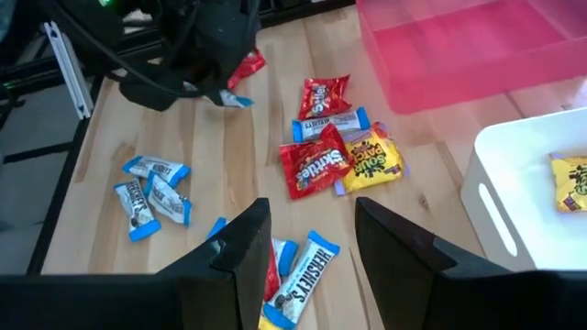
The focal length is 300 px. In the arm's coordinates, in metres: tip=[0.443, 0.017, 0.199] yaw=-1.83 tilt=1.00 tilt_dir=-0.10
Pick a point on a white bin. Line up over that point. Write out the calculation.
White bin: at (504, 159)
Where the gripper would land: (354, 308)
Offset right in the image ≈ 0.157 m
Offset up in the image ≈ 0.118 m
Image right, in the arm's axes = (cos(yaw), sin(yaw)) = (cos(-1.83), sin(-1.83)) = (-0.256, -0.967)
Image up, in the arm's axes = (-sin(yaw), cos(yaw)) = (0.967, -0.256)
Move = offset right × image right + offset up × image up = 0.157 × (-0.256, -0.967) + 0.118 × (0.967, -0.256) = (0.074, -0.182) m
Goal = tip + move = (0.443, 0.017) + (0.074, -0.182) = (0.517, -0.165) m
Length of the move = √(0.074² + (-0.182)²) = 0.196 m
Lined up before moving (within 0.02 m)? 0.196 ≥ 0.02, so no
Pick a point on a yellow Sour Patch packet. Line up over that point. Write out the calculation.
Yellow Sour Patch packet: at (380, 166)
Where the gripper would land: (354, 308)
Offset right in the image ≈ 0.043 m
Offset up in the image ≈ 0.133 m
Image right, in the arm's axes = (cos(yaw), sin(yaw)) = (cos(-1.83), sin(-1.83)) = (-0.256, -0.967)
Image up, in the arm's axes = (-sin(yaw), cos(yaw)) = (0.967, -0.256)
Move = offset right × image right + offset up × image up = 0.043 × (-0.256, -0.967) + 0.133 × (0.967, -0.256) = (0.118, -0.076) m
Goal = tip + move = (0.443, 0.017) + (0.118, -0.076) = (0.561, -0.059) m
Length of the move = √(0.118² + (-0.076)²) = 0.140 m
Lined up before moving (within 0.02 m)? 0.140 ≥ 0.02, so no
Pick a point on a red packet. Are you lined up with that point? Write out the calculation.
Red packet: at (316, 160)
Where the gripper would land: (354, 308)
Offset right in the image ≈ -0.023 m
Offset up in the image ≈ 0.147 m
Image right, in the arm's axes = (cos(yaw), sin(yaw)) = (cos(-1.83), sin(-1.83)) = (-0.256, -0.967)
Image up, in the arm's axes = (-sin(yaw), cos(yaw)) = (0.967, -0.256)
Move = offset right × image right + offset up × image up = -0.023 × (-0.256, -0.967) + 0.147 × (0.967, -0.256) = (0.148, -0.015) m
Goal = tip + move = (0.443, 0.017) + (0.148, -0.015) = (0.591, 0.002) m
Length of the move = √(0.148² + (-0.015)²) = 0.149 m
Lined up (within 0.02 m)? 0.149 ≥ 0.02, so no
